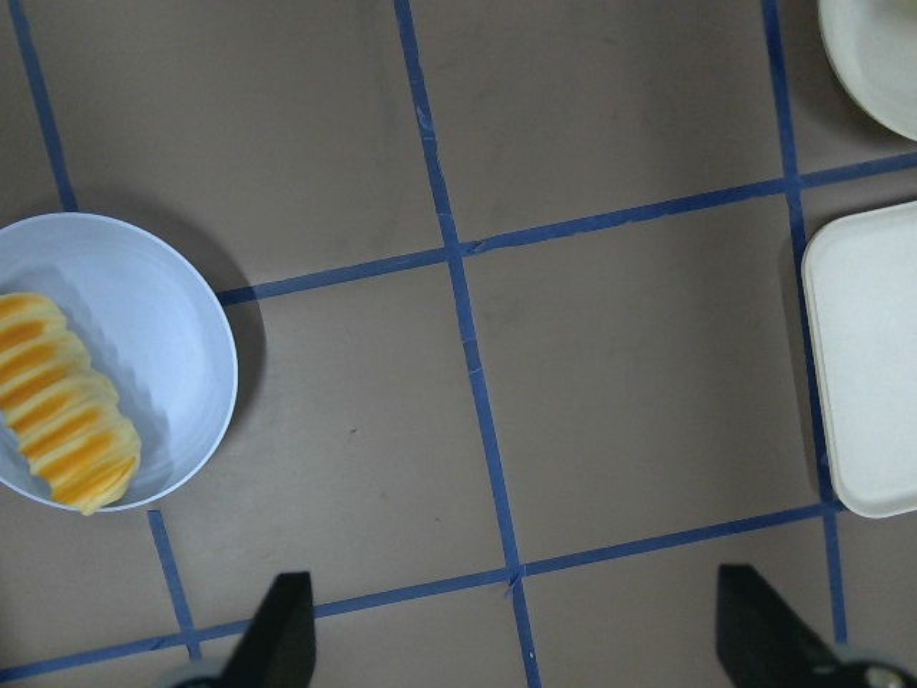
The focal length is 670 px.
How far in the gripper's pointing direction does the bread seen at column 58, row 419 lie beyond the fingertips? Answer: 25.9 cm
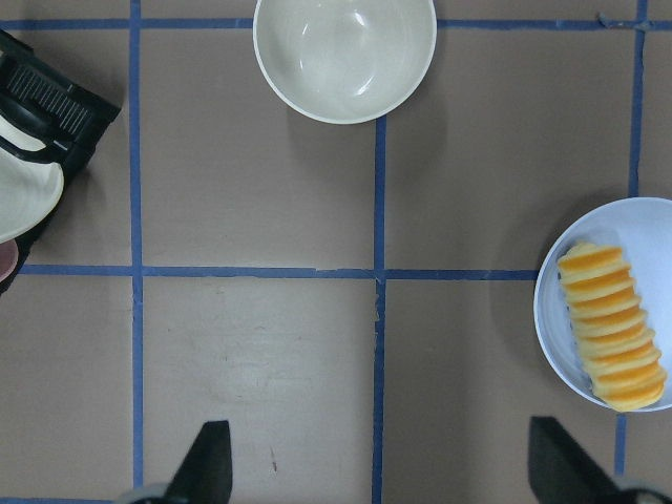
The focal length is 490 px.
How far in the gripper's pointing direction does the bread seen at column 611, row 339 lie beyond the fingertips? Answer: 27.0 cm
